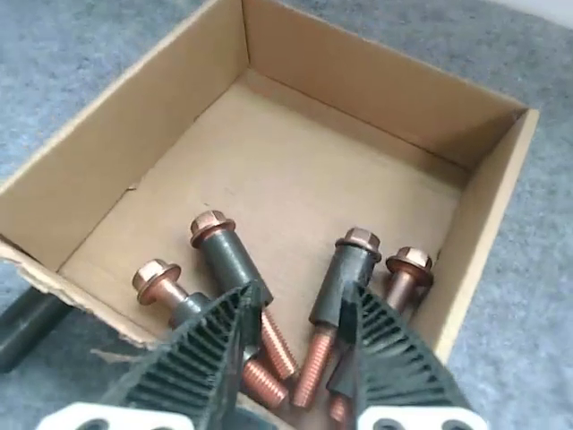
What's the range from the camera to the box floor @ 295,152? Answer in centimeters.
21.1 centimeters
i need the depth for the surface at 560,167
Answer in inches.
8.5 inches
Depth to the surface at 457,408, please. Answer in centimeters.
8.0 centimeters
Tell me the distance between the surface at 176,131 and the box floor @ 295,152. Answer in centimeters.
6.2 centimeters
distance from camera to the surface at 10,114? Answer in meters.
0.216 meters
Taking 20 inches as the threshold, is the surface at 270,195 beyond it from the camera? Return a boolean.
false
